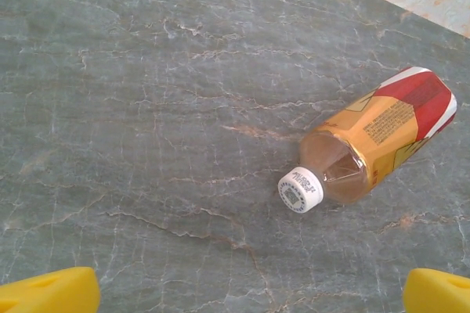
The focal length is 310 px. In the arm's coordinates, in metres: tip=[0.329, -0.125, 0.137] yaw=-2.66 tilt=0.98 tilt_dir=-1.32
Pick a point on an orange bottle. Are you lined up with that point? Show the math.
Orange bottle: at (359, 145)
Where the gripper would land if it went straight down: (192, 309)
Error right in the image ≈ 0.098 m
Error up in the image ≈ 0.102 m
Image right, in the arm's axes = (cos(yaw), sin(yaw)) = (cos(-2.66), sin(-2.66)) = (-0.886, -0.463)
Image up, in the arm's axes = (-sin(yaw), cos(yaw)) = (0.463, -0.886)
Move = error right · image right + error up · image up = 0.098 · (-0.886, -0.463) + 0.102 · (0.463, -0.886) = (-0.040, -0.136) m
Target = tip + move = (0.329, -0.125) + (-0.040, -0.136) = (0.289, -0.261) m
Distance to move = √((-0.040)² + (-0.136)²) = 0.142 m
Lined up (within 0.02 m)? 0.142 ≥ 0.02, so no
